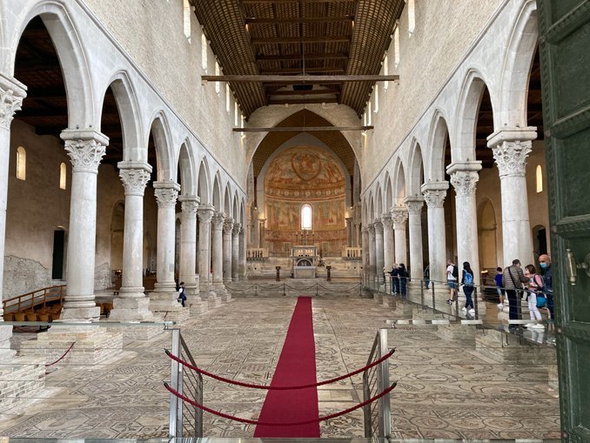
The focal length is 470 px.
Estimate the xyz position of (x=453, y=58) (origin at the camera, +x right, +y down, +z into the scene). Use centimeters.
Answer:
(445, -456, 1304)

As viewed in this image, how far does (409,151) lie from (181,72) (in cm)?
942

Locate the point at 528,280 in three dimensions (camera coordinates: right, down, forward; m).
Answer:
(4.47, 1.13, 8.92)

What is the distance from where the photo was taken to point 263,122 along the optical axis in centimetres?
3399

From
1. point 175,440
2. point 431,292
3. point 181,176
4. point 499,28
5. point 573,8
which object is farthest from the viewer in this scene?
point 181,176

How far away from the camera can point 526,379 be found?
22.6 ft

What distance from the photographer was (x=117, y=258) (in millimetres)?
30315

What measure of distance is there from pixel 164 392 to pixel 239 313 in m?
10.6

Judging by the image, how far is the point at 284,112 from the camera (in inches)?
1333

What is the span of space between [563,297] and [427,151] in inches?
558

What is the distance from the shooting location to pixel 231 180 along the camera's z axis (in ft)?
94.2

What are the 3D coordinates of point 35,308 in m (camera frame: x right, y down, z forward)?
(-10.29, 3.45, 18.46)

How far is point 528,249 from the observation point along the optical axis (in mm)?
9790

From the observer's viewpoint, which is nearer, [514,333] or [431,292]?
[514,333]

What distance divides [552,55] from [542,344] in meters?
6.19

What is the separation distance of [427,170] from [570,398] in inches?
563

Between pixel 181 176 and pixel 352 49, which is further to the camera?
pixel 352 49

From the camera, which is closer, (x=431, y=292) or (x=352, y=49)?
(x=431, y=292)

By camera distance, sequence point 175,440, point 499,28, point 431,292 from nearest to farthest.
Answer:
point 175,440
point 499,28
point 431,292

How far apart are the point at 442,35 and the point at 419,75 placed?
9.96 feet

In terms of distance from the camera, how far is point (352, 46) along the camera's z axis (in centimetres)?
2410

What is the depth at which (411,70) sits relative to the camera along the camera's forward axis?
1846cm

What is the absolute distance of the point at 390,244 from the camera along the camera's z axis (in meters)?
25.1
